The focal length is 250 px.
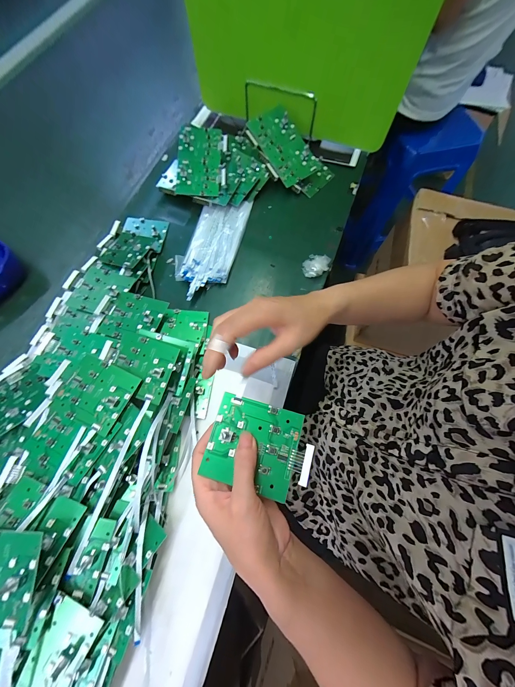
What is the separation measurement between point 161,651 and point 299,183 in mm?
726

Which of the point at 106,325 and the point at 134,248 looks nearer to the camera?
the point at 106,325

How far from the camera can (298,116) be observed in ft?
1.92

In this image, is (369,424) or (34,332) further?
(34,332)

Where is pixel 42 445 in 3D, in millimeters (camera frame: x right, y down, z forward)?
(-248, 118, 292)

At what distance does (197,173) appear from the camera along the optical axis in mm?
497

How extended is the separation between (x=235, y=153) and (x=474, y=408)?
598mm

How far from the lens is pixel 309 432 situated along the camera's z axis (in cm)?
42.7

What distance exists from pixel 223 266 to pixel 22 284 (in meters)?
0.37

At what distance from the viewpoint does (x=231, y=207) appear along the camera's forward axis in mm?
493

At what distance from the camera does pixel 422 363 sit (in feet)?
1.25

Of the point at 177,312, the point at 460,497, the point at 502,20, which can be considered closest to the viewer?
the point at 460,497

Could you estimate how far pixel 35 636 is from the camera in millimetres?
240

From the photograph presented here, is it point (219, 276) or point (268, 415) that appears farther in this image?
point (219, 276)

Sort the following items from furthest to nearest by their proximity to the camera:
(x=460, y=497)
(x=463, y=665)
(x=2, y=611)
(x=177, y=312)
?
1. (x=177, y=312)
2. (x=2, y=611)
3. (x=460, y=497)
4. (x=463, y=665)

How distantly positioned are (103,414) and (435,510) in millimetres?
352

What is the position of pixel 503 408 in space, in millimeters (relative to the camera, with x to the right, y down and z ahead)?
(188, 50, 193)

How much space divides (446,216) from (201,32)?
650 mm

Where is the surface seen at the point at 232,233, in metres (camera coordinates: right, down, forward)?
(-0.045, -0.203, 0.467)

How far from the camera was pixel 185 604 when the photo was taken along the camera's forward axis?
300mm

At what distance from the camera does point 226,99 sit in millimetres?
626

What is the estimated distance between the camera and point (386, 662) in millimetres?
209

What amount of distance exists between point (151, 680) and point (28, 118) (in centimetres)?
211.1
